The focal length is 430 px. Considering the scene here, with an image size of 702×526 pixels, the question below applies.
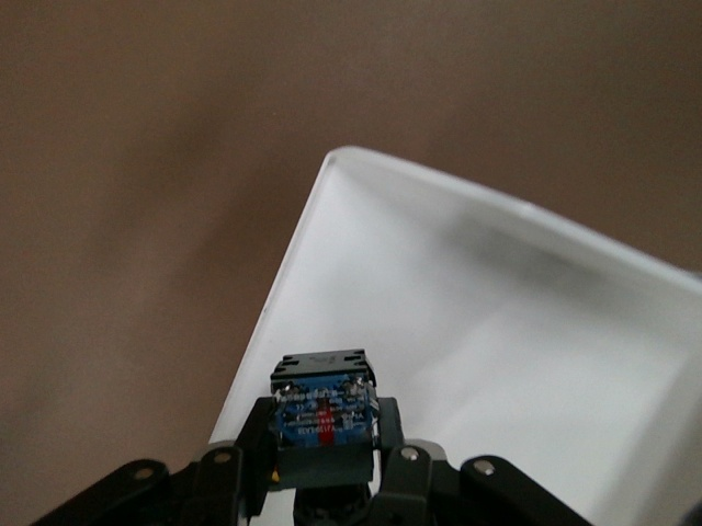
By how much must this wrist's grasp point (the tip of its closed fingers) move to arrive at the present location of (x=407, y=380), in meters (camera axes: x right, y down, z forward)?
(0.038, -0.001, 0.051)

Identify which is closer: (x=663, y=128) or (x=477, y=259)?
(x=477, y=259)

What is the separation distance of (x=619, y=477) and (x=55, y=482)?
49.7 cm

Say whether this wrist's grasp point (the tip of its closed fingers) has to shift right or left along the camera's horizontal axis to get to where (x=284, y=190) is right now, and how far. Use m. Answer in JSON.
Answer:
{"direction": "left", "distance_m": 0.054}

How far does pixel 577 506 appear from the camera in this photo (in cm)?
22.1

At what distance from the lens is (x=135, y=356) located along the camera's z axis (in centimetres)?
41.1

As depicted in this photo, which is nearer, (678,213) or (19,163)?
(19,163)

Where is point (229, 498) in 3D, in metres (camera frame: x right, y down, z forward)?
(-0.027, 0.052, 0.093)

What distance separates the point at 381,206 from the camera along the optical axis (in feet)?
0.67

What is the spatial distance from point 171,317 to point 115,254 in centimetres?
7.8

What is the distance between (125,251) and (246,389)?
260 mm

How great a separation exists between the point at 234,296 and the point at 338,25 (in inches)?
10.60

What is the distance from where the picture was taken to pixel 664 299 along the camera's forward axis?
21.1 centimetres

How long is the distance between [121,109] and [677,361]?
0.46 meters

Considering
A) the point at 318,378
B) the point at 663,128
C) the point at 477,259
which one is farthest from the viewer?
the point at 663,128

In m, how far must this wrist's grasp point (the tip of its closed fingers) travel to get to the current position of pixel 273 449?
0.03

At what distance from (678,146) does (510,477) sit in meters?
0.45

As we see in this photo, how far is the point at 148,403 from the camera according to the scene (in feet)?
1.37

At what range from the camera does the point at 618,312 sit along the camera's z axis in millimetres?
211

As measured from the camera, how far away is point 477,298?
0.692 ft

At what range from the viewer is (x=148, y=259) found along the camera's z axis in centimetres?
40.1

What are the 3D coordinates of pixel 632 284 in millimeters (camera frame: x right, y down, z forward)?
(139, 10, 209)

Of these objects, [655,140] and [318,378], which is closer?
[318,378]

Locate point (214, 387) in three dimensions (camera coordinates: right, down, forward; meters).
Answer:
(-0.138, 0.121, 0.418)

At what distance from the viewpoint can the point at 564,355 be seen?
0.21m

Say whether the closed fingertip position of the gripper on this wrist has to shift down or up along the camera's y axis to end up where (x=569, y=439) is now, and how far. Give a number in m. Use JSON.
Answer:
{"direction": "down", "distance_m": 0.031}

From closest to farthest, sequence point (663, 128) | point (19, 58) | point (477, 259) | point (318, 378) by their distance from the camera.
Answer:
1. point (318, 378)
2. point (477, 259)
3. point (19, 58)
4. point (663, 128)
